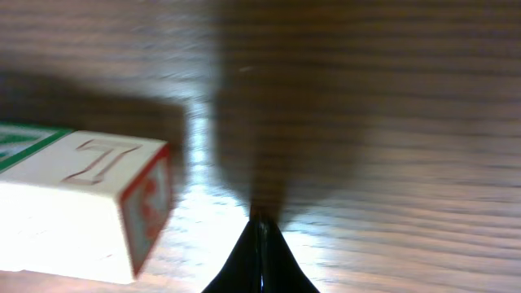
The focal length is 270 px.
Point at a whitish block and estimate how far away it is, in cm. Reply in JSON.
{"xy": [85, 191], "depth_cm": 6.2}
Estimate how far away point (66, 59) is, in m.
0.074
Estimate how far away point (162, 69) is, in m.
0.072
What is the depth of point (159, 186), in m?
0.081
